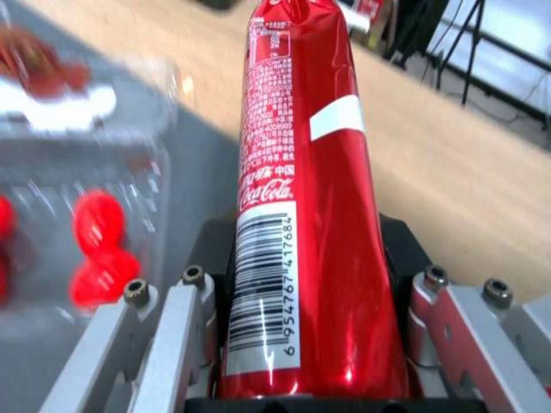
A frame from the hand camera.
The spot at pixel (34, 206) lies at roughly 0.173 m from the camera.
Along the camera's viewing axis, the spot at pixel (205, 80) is 0.277 m out.
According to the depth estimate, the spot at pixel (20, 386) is 0.139 m from the camera.
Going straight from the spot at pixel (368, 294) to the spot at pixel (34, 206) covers 0.202 m.
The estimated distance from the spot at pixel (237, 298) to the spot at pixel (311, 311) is 0.023 m.
